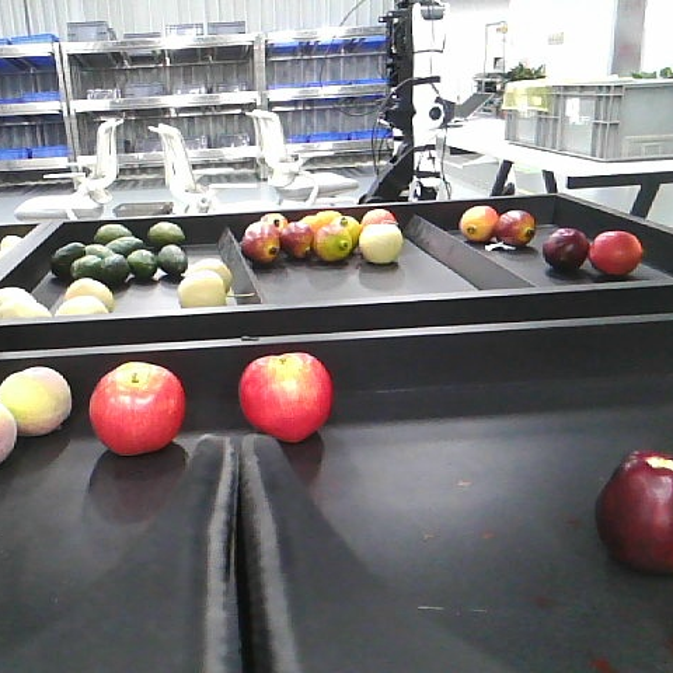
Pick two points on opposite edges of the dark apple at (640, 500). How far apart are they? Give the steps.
Physical size ≈ 8.4 cm
Opposite edges: (640, 450), (640, 569)
Apparent size = 569 − 450 = 119 px
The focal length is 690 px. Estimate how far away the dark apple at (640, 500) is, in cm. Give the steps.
Distance from the camera = focal length × physical size / apparent size = 690 × 8.4 / 119 = 48.7 cm
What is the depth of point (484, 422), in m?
0.743
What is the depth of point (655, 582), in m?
0.501
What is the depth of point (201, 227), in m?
1.587
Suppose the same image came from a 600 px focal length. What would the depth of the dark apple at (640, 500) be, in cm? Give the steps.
Distance from the camera = focal length × physical size / apparent size = 600 × 8.4 / 119 = 42.4 cm
